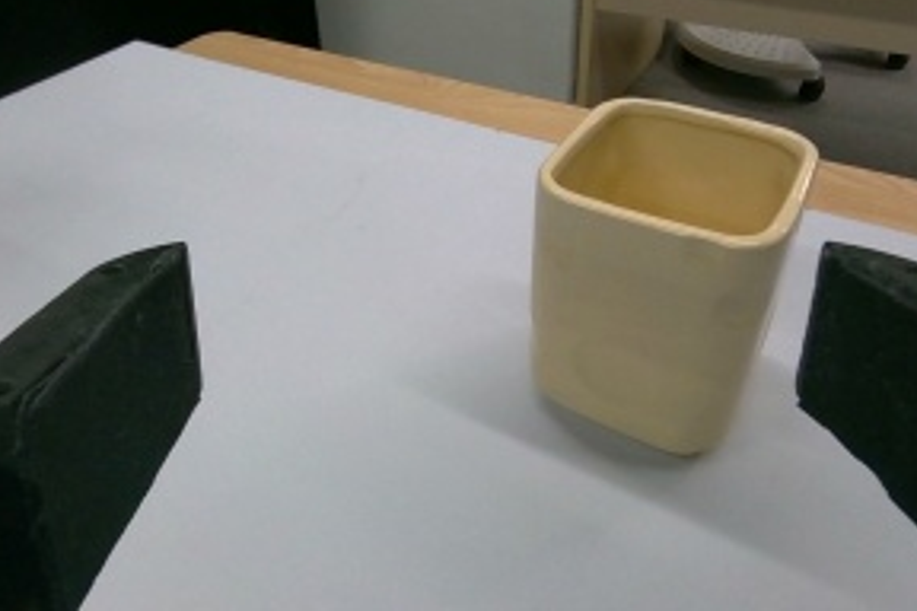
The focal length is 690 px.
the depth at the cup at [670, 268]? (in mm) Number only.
212
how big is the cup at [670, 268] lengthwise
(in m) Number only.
0.127
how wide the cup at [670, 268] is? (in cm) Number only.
7.9
